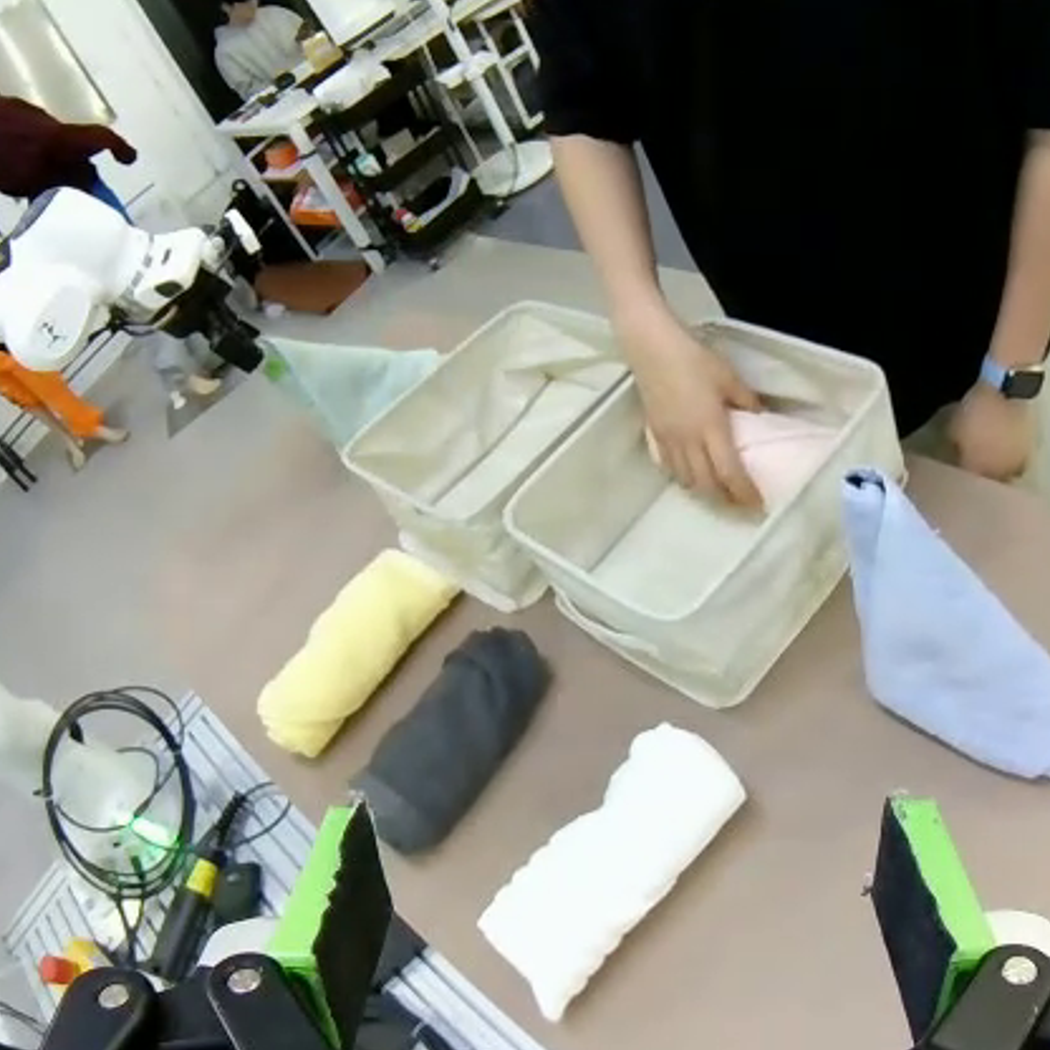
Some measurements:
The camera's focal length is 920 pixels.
What's the as-the-crow-flies distance from the blue towel at (950, 660) to the yellow roll at (395, 596)? Report lengths in inches. Format: JSON
Answer: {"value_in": 20.0}
How wide is the yellow roll from the gripper's point of view? Report lengths in inches. Format: JSON
Answer: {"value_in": 3.2}
What depth does the camera see the blue towel at (950, 660) at? Report lengths in inches. Format: JSON
Answer: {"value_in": 23.5}
